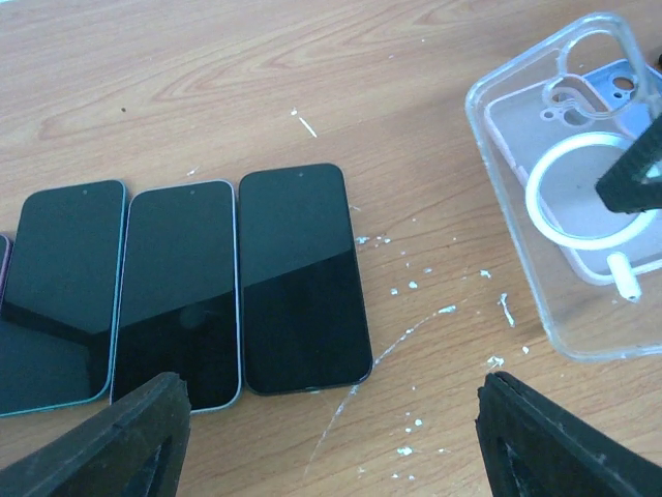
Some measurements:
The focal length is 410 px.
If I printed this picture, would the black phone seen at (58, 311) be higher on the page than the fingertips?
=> yes
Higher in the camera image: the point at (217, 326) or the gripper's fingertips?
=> the point at (217, 326)
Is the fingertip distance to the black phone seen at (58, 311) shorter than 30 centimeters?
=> yes
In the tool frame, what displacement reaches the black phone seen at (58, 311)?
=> left 16.1 centimeters / down 6.0 centimeters / forward 12.6 centimeters
